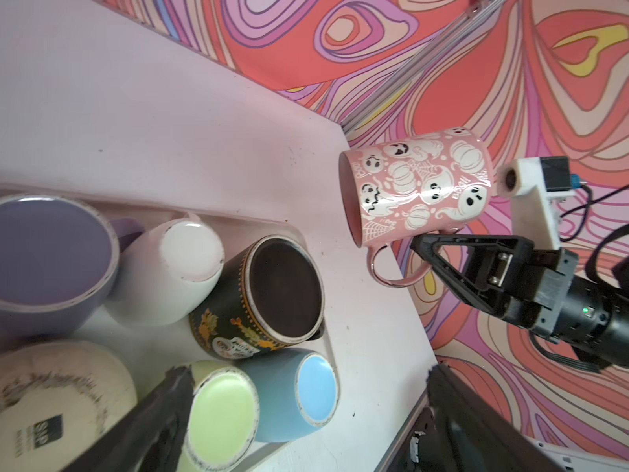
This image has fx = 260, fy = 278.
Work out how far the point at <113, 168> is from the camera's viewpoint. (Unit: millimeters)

293

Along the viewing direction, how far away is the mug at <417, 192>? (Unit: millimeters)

220

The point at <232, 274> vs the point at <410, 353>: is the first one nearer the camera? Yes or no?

yes

